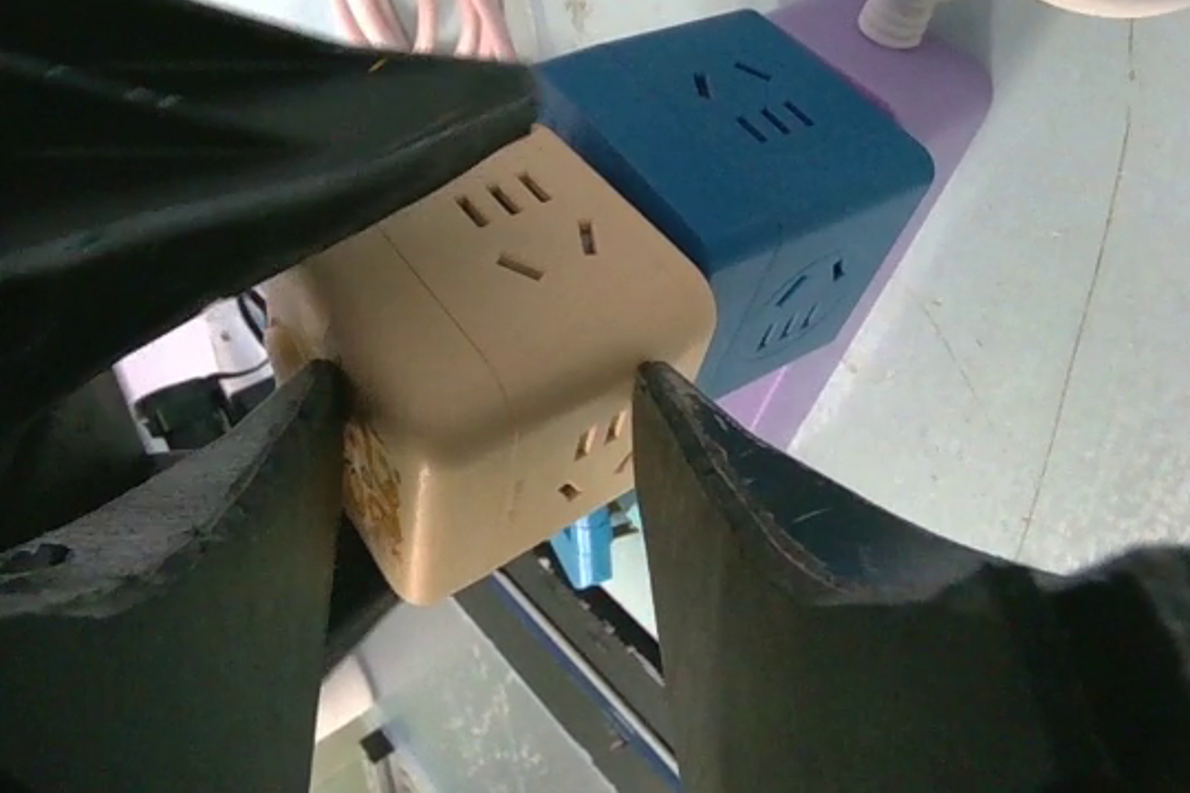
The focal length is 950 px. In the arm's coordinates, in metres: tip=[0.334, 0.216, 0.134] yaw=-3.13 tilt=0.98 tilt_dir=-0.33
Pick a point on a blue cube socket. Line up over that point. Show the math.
Blue cube socket: pixel (739, 142)
Going straight down, the gripper lands at: (957, 157)
Gap right in the image ~ -0.011 m
Gap up in the image ~ 0.018 m
Image right, in the arm's axes = (cos(yaw), sin(yaw)) = (cos(-3.13), sin(-3.13)) = (-1.000, -0.012)
Image up, in the arm's axes = (-sin(yaw), cos(yaw)) = (0.012, -1.000)
Move = gap right * image right + gap up * image up = -0.011 * (-1.000, -0.012) + 0.018 * (0.012, -1.000) = (0.011, -0.018) m
New position = tip + move = (0.334, 0.216) + (0.011, -0.018) = (0.345, 0.198) m
Distance to move = sqrt(0.011**2 + (-0.018)**2) = 0.021 m
Lined up to begin with (within 0.02 m)? 0.021 >= 0.02, so no
